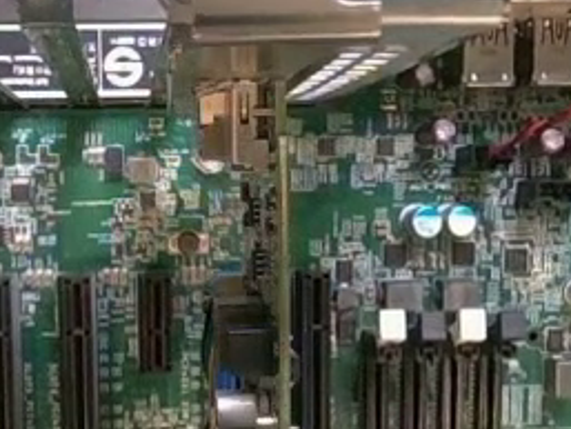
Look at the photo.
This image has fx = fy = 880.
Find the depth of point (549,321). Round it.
25cm

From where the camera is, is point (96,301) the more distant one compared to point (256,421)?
Yes

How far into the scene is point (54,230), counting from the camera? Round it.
22cm

